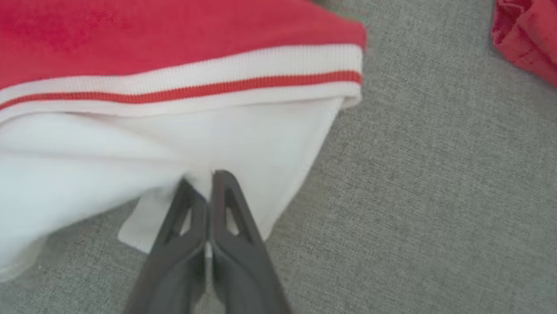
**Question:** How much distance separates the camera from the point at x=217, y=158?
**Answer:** 0.121 metres.

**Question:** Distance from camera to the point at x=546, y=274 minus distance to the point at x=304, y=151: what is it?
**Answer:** 0.041 metres.

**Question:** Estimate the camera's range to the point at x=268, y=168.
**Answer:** 0.123 metres.

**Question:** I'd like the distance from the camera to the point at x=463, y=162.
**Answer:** 0.168 metres.

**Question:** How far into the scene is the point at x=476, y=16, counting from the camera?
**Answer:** 0.186 metres.

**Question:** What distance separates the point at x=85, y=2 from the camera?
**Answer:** 0.115 metres.

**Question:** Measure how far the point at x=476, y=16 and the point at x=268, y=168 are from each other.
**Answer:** 0.127 metres.

